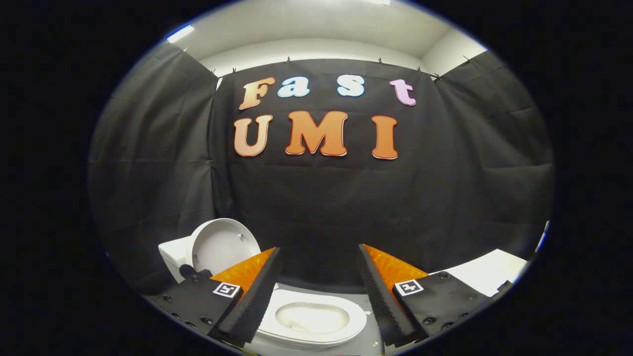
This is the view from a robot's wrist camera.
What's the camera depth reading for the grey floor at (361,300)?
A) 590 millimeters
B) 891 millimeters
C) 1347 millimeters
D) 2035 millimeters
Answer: B
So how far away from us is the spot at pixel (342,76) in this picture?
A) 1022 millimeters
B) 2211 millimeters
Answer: A
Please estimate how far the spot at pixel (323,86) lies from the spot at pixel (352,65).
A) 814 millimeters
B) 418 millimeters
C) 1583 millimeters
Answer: B
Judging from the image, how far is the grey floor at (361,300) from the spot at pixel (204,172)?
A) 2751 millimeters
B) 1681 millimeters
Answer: B
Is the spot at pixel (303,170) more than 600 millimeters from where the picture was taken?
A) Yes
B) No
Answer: A
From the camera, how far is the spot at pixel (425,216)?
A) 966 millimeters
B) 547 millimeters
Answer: A
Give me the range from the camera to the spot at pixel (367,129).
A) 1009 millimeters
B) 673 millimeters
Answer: A
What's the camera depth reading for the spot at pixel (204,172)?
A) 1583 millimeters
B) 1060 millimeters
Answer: B
